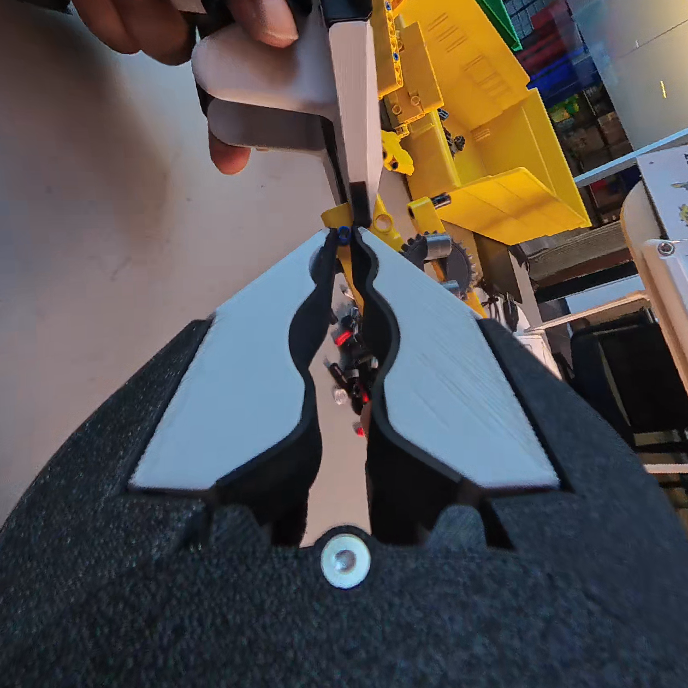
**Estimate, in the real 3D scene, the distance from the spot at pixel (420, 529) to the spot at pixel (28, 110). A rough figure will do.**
About 25 cm, straight-line.

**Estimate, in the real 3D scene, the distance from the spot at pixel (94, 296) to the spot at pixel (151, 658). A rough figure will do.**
About 14 cm, straight-line.

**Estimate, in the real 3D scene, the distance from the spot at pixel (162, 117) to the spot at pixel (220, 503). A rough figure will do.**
About 20 cm, straight-line.

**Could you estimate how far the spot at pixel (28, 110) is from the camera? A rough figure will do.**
It's roughly 16 cm from the lens.

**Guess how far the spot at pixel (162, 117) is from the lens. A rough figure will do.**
About 20 cm from the camera.

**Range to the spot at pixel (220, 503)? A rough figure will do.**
That's 7 cm.

